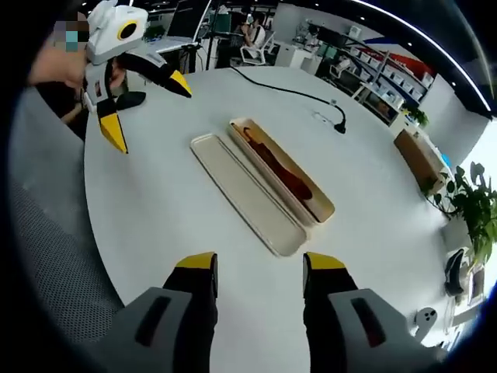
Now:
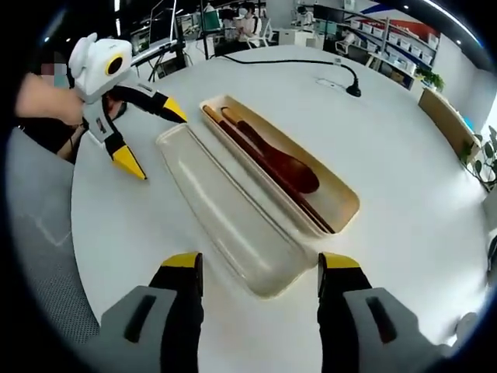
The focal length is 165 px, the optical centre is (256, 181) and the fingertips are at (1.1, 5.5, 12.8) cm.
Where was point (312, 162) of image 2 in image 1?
[307, 180]
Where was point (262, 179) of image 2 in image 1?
[275, 182]
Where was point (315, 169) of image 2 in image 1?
[309, 186]
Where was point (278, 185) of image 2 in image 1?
[287, 189]
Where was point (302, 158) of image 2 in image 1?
[301, 177]
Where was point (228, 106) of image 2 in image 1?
[250, 128]
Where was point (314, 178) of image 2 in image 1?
[308, 191]
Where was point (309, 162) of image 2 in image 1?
[305, 180]
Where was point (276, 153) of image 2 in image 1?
[284, 170]
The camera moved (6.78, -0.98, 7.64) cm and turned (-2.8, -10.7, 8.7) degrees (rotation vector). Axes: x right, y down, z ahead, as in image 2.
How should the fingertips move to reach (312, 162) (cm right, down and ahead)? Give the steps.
In image 1: (307, 180)
Lens distortion: small
Without the rotation = (307, 180) rotated by (2.8, 10.7, -8.7) degrees = (342, 161)
Shift in x = 342 − 312 = 30 px
Pixels from centre = 342 − 256 = 86 px
Depth = (focal length × move right − pixels from centre × move ahead) / shift = (165 × 6.78 − 86 × 7.64) / 30 = (1118.7 − 657.04) / 30 = 461.66 / 30 = 15.4 cm
Right of the camera ≈ 5.4 cm
Down from the camera ≈ -1.9 cm
From the fingertips = (right, down, depth) − fingertips = (5.4, -1.9, 15.4) − (1.1, 5.5, 12.8) = (4.3, -7.4, 2.6) cm
Would the fingertips close on that exact spot? no
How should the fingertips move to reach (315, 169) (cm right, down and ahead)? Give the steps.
In image 1: (309, 186)
Lens distortion: small
Without the rotation = (309, 186) rotated by (2.8, 10.7, -8.7) degrees = (345, 167)
Shift in x = 345 − 315 = 30 px
Pixels from centre = 345 − 256 = 89 px
Depth = (focal length × move right − pixels from centre × move ahead) / shift = (165 × 6.78 − 89 × 7.64) / 30 = (1118.7 − 679.96) / 30 = 438.74 / 30 = 14.6 cm
Right of the camera ≈ 5.5 cm
Down from the camera ≈ -1.1 cm
From the fingertips = (right, down, depth) − fingertips = (5.5, -1.1, 14.6) − (1.1, 5.5, 12.8) = (4.4, -6.6, 1.8) cm
Would the fingertips close on that exact spot? no
